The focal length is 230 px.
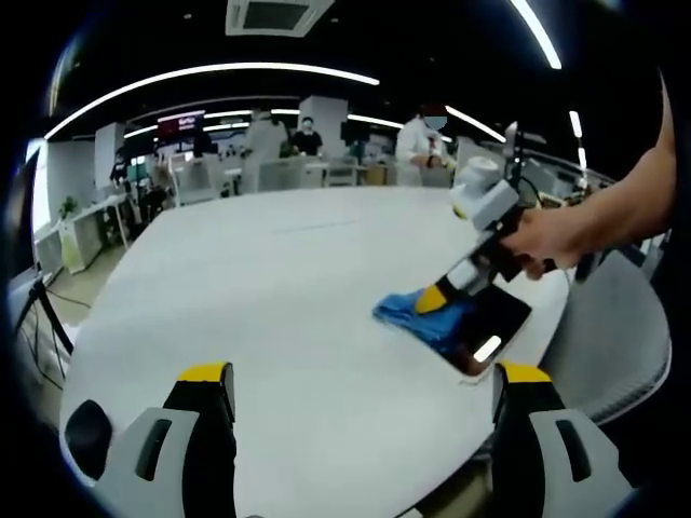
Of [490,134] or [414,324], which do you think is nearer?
[414,324]

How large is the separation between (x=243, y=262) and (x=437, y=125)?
1.80 metres

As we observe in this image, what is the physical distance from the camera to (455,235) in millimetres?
650

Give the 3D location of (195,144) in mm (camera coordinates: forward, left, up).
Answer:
(1701, 1661, 1229)

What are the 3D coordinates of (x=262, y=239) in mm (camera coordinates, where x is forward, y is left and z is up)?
(533, 231, 59)

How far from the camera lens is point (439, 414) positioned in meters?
0.17

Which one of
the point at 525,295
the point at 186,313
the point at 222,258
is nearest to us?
the point at 186,313

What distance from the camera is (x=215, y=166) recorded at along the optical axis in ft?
5.64

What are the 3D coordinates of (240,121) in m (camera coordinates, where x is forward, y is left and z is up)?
(3.758, 2.488, 3.028)

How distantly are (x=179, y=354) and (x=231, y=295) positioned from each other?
0.449ft

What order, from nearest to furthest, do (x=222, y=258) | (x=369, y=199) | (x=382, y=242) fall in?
(x=222, y=258), (x=382, y=242), (x=369, y=199)

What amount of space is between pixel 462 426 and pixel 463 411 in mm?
18

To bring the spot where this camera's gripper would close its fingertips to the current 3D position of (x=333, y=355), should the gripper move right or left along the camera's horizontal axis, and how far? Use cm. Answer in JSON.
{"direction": "left", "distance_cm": 2.4}

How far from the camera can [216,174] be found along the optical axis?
5.755 feet

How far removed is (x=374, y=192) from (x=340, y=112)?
4.07 metres

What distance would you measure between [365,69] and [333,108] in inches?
45.90

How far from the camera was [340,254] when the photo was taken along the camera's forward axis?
1.571 feet

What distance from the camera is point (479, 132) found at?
4.21 meters

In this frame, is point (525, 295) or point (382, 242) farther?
point (382, 242)

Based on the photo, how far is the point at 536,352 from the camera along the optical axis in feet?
0.77

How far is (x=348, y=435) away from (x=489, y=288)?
352 millimetres

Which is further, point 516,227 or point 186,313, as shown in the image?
point 186,313

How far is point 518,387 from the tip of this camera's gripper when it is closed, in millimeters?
91

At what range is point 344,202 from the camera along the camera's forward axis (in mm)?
948

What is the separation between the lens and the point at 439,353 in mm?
244

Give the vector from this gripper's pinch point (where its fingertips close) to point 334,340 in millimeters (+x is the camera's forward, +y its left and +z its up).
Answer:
(138, 24, -43)

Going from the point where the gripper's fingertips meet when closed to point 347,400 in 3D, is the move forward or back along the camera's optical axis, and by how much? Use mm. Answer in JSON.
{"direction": "forward", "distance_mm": 66}
